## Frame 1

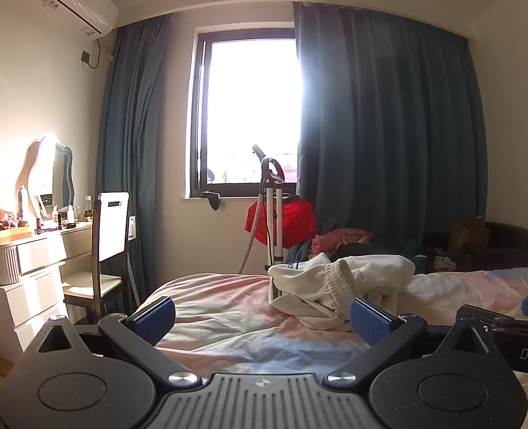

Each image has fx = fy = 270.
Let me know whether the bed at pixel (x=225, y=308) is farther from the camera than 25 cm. Yep.
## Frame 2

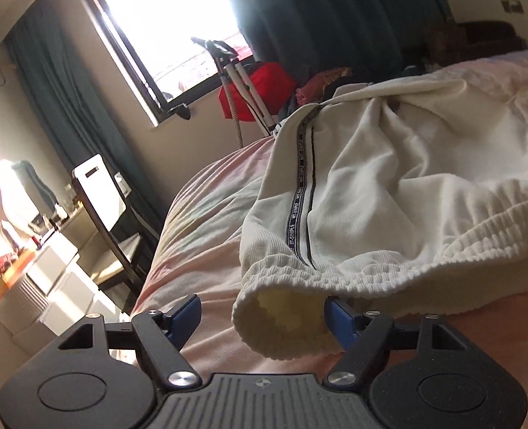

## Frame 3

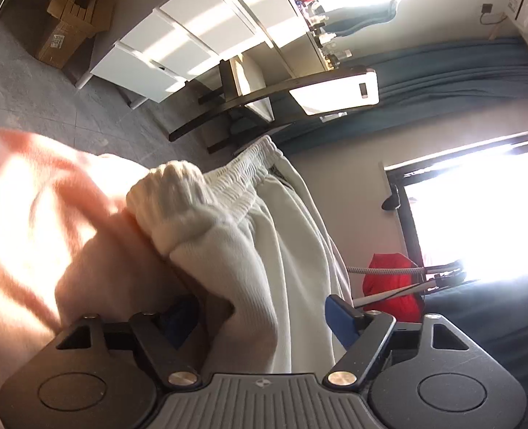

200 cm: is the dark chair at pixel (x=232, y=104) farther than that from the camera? Nope.
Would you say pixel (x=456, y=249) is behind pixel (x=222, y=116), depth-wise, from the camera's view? Nope.
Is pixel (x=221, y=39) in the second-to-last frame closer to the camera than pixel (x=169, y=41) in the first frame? Yep.
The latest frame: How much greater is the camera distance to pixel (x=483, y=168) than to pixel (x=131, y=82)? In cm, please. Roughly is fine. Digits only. 49
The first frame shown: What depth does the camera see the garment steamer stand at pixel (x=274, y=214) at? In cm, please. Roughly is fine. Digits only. 142
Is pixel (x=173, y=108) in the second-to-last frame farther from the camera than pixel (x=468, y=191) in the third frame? Yep.
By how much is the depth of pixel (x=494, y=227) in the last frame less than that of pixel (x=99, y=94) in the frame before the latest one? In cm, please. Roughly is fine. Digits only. 28
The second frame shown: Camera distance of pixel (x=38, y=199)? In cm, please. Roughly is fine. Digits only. 124
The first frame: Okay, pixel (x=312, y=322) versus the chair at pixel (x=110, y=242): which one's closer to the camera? pixel (x=312, y=322)
